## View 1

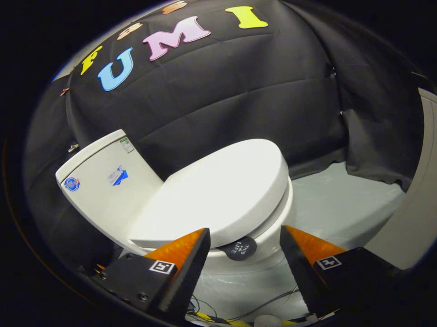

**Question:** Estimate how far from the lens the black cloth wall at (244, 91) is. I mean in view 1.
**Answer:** 61.7 cm

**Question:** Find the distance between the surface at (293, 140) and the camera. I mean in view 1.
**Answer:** 70.7 cm

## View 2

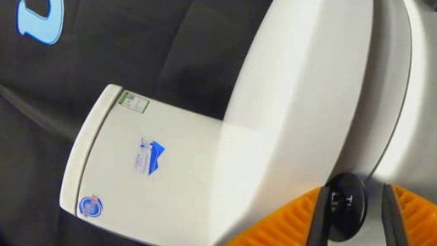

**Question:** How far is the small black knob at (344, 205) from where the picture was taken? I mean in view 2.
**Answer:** 14.9 cm

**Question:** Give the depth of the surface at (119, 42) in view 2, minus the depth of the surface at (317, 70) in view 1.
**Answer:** 31.3 cm

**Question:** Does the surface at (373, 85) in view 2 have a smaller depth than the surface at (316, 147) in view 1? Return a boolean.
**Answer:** True

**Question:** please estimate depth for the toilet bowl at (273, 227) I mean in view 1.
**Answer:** 21.0 cm

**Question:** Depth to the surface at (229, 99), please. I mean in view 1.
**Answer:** 64.2 cm

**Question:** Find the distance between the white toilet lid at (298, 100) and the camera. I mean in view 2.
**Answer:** 14.8 cm

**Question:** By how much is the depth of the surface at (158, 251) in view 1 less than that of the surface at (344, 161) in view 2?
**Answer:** 6.4 cm

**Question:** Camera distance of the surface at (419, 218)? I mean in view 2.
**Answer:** 9.3 cm

